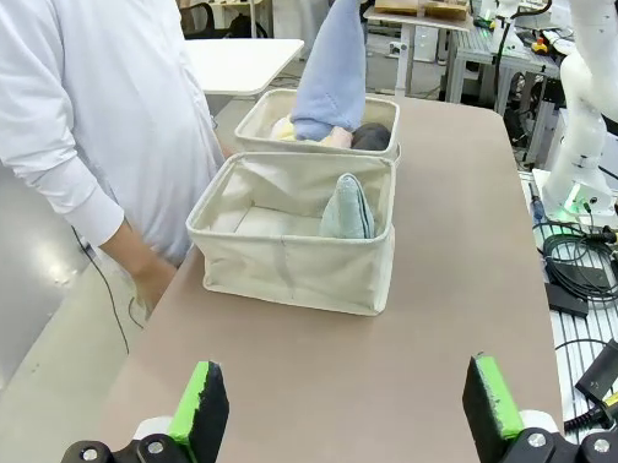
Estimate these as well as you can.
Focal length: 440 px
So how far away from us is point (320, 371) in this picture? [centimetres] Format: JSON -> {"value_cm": 55.7}
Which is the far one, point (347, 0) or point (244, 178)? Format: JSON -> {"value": "point (244, 178)"}
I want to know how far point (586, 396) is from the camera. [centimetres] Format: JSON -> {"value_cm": 63.7}
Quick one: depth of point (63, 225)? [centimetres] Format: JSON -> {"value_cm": 224.9}
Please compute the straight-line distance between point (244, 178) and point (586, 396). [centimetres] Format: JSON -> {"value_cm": 72.3}
